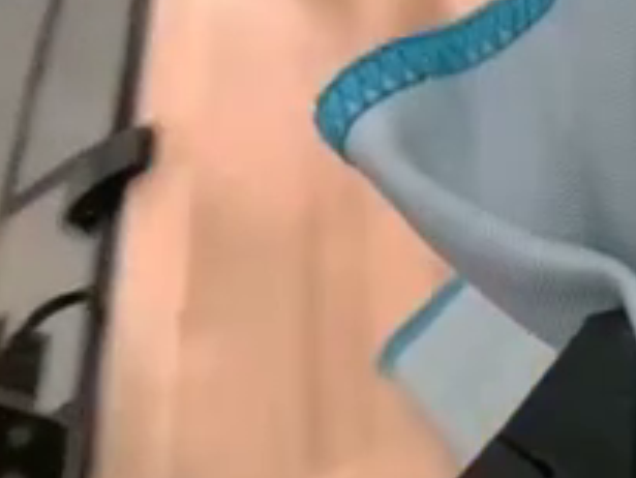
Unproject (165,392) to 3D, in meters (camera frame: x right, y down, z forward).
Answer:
(-0.050, 0.053, 0.372)

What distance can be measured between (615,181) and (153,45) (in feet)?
1.357

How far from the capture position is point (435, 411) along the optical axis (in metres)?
0.282

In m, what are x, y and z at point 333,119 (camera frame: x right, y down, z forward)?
(0.002, -0.014, 0.121)

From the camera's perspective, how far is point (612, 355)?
0.089 metres

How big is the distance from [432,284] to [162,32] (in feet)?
0.805

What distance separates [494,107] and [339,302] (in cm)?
21.7

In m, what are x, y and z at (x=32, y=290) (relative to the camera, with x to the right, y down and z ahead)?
(-0.115, 0.021, 0.452)

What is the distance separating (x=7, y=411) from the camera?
1.256ft

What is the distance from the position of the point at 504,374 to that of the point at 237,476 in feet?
0.332

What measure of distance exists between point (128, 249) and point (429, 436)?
0.621 feet

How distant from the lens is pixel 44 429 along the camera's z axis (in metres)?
0.390

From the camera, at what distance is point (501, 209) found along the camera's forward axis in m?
0.116

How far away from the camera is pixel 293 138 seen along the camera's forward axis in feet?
1.268

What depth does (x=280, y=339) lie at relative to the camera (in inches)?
13.47

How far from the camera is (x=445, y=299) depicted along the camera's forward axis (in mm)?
296

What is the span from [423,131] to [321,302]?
220 mm

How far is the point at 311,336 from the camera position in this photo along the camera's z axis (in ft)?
1.090
